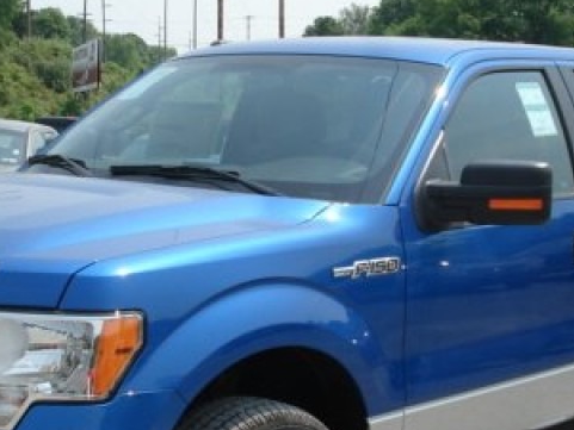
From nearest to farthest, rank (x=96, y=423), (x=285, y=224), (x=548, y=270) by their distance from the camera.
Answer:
1. (x=96, y=423)
2. (x=285, y=224)
3. (x=548, y=270)

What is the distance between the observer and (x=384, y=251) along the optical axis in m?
4.02

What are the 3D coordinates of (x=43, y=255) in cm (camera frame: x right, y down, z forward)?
(-65, 11, 332)

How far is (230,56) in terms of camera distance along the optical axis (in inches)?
202

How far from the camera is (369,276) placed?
395 cm

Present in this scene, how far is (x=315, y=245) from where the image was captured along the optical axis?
3811 millimetres

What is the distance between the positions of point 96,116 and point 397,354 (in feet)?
6.18

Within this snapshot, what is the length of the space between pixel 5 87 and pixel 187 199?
65473mm

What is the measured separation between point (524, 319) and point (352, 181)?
909mm

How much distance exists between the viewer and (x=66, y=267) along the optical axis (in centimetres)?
326

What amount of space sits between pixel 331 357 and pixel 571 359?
144 centimetres

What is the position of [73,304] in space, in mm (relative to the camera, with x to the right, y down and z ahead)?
(-556, 233, 3214)

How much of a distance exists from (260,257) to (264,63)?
1484 mm

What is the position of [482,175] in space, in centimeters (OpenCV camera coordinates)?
(63, -13, 395)

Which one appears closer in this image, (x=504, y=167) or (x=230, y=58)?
(x=504, y=167)

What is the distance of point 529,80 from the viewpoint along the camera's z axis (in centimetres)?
506

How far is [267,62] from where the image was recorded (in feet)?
16.1

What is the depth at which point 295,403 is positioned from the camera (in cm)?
405

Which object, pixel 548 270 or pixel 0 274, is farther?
pixel 548 270

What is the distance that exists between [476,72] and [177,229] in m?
1.62

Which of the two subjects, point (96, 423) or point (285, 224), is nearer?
point (96, 423)

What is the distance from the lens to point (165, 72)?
5329 millimetres

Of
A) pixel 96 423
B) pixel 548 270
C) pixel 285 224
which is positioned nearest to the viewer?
pixel 96 423
